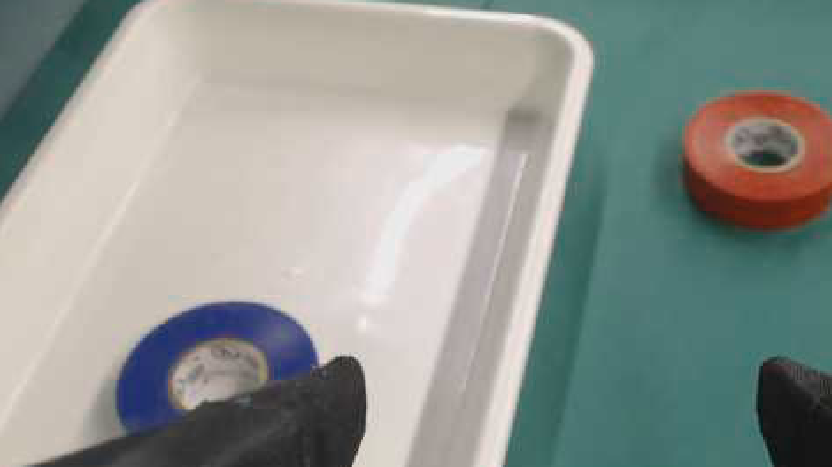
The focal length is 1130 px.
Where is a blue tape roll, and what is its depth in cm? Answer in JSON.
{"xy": [220, 351], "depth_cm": 43.5}
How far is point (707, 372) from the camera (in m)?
0.455
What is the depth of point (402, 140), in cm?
54.3
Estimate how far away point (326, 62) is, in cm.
55.6
